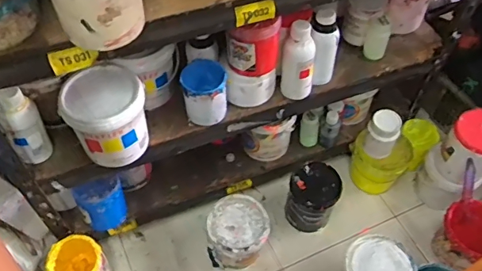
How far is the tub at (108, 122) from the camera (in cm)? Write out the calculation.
Edge pixels: (104, 63), (104, 166)
Physical size ≈ 16.9 cm
Size in pixels = 166 − 63 = 103 px
Focal length ≈ 460 px
Distance = focal length × physical size / size in pixels = 460 × 16.9 / 103 = 75.5 cm
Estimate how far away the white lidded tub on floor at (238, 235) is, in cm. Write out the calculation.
Edge pixels: (238, 193), (238, 269)
Physical size ≈ 16.3 cm
Size in pixels = 269 − 193 = 76 px
Distance = focal length × physical size / size in pixels = 460 × 16.3 / 76 = 98.7 cm
